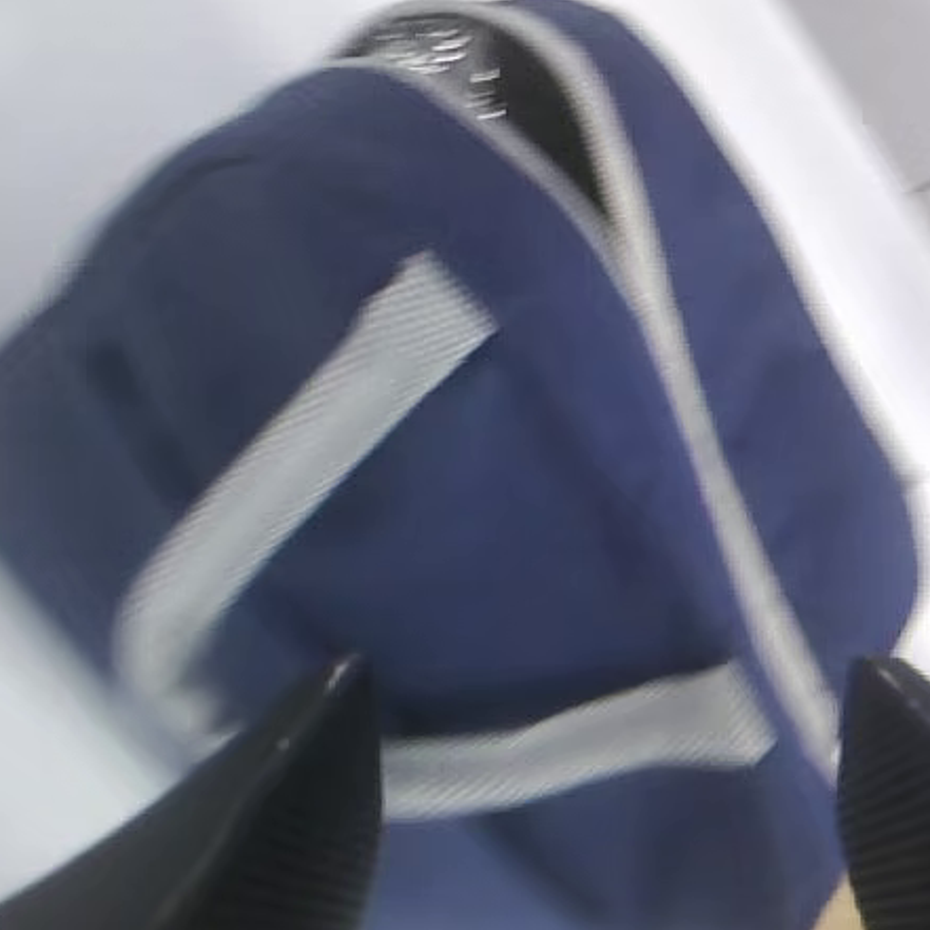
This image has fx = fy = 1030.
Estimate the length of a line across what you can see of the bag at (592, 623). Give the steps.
True size ≈ 19.6 cm
Endpoints: (192, 144), (823, 900)
Apparent size = √((823 - 192)² + (900 - 144)²) = 985 px
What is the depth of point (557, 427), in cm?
18.4
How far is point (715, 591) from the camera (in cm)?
20.6
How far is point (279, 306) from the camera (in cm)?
17.9
